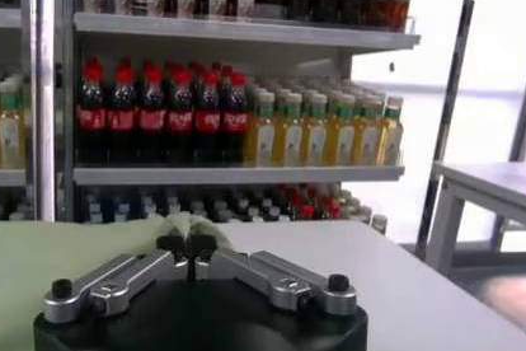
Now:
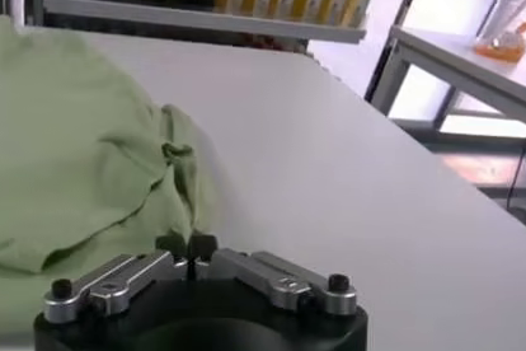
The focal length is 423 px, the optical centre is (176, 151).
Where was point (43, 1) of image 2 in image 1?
[73, 175]
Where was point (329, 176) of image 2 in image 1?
out of view
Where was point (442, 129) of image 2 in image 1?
[504, 248]
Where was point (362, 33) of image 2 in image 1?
[401, 169]
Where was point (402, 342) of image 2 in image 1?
out of view
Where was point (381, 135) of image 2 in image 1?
[499, 342]
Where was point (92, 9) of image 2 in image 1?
[122, 178]
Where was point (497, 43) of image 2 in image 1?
out of view
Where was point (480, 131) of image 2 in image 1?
out of view
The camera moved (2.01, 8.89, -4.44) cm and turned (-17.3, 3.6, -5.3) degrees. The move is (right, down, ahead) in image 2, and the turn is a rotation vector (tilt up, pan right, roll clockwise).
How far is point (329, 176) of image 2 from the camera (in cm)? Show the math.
Same point in image 1: out of view, so can't triangulate
Depth by eye ~ 37.3 cm
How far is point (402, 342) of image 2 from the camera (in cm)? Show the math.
Same point in image 1: out of view, so can't triangulate
Depth by eye ~ 23.3 cm
